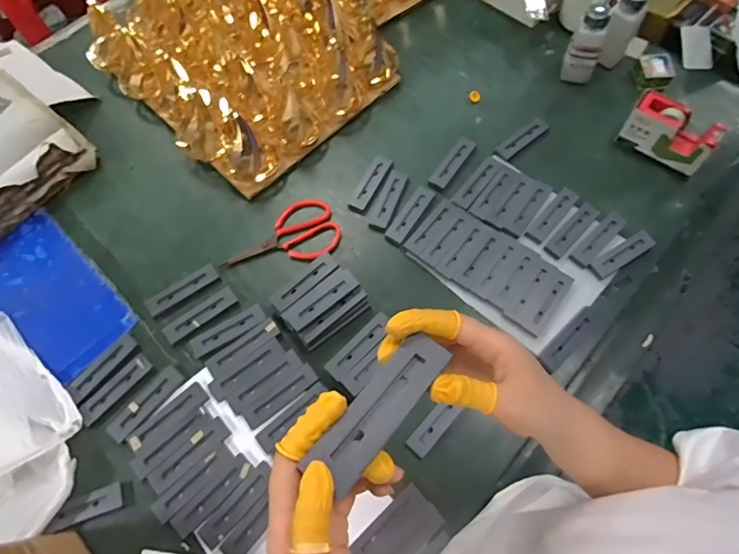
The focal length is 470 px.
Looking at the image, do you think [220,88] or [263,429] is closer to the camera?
[263,429]

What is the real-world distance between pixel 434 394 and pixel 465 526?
14.27 inches

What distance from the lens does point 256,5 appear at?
0.812 metres

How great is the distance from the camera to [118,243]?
0.756 m

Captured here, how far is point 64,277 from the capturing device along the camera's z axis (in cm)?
73.8

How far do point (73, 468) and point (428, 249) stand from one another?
54.9 centimetres

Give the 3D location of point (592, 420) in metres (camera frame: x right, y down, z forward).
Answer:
(0.168, 0.108, 0.339)

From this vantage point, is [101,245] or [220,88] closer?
[101,245]

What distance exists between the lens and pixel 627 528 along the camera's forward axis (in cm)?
29.4

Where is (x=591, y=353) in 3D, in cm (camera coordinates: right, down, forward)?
(31.7, 10.9, 64.3)

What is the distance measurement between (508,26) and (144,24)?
2.250 ft

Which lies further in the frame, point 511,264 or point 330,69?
point 330,69

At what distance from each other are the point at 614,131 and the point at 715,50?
0.955 ft

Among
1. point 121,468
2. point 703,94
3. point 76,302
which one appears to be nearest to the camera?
point 121,468

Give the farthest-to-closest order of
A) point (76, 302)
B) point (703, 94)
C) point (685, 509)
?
point (703, 94), point (76, 302), point (685, 509)

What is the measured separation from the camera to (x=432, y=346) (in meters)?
0.295

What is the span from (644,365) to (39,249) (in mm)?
1467

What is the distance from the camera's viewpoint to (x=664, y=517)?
285mm

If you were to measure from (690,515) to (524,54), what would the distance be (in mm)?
807

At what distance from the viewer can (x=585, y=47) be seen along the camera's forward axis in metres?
0.768

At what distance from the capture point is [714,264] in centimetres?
138.3

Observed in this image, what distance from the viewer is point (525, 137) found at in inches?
30.69

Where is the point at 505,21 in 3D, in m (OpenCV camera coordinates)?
(0.260, -0.490, 0.874)
